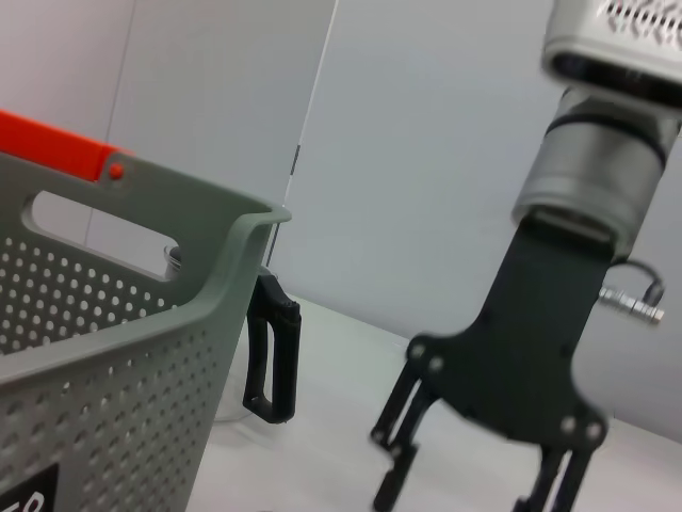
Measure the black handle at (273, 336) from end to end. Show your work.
Physical size ≈ 10.7 cm
Opposite edges: (269, 422), (276, 279)
Size in pixels = √((276 − 269)² + (422 − 279)²) = 143 px
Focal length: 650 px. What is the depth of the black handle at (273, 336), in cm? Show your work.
Distance = focal length × physical size ÷ size in pixels = 650 × 10.7 ÷ 143 = 48.6 cm
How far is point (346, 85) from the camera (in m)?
0.896
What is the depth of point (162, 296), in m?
0.373
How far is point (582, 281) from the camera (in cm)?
28.1
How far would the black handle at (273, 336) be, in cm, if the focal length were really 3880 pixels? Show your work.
Distance = focal length × physical size ÷ size in pixels = 3880 × 10.7 ÷ 143 = 290.3 cm
